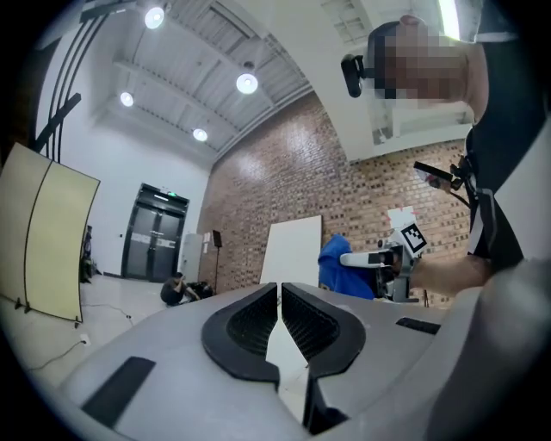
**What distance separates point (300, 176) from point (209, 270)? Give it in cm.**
328.9 cm.

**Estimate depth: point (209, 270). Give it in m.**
3.218 m.

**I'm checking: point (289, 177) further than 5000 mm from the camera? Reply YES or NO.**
NO.

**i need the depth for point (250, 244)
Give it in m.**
2.478 m.

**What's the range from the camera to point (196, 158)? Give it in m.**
4.878 m.

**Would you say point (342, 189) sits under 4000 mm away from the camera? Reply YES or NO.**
YES.

